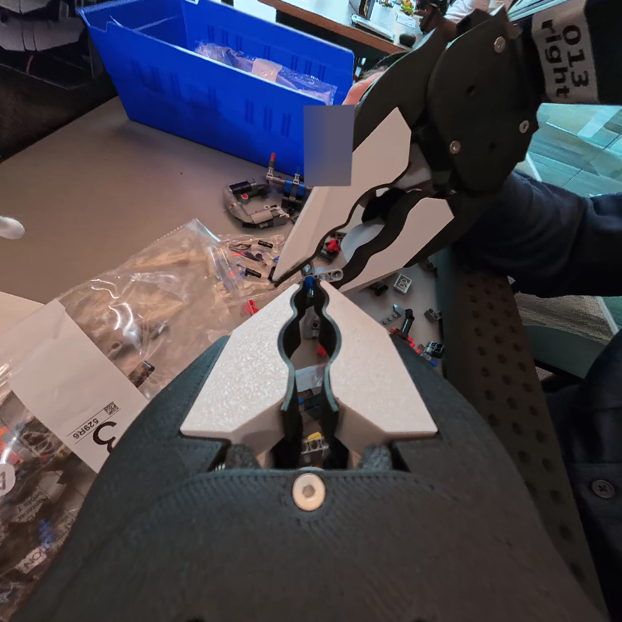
1. Which is farther from the spot the photo was taken from, the spot at pixel 236,427 or the spot at pixel 118,381?
That would be the spot at pixel 118,381.
2. Which is farther from the spot the photo was taken from, the spot at pixel 268,109 or the spot at pixel 351,357?
That would be the spot at pixel 268,109.
3. Which is farther from the spot the photo was taken from, the spot at pixel 431,56 or the spot at pixel 178,306?
That would be the spot at pixel 178,306.
4. Please determine how far apart the spot at pixel 178,306 and the spot at pixel 351,357 are. Round it.
15 centimeters or so.
5. Find the distance between the spot at pixel 155,407 and the camera. Round it.
The depth is 7 centimeters.
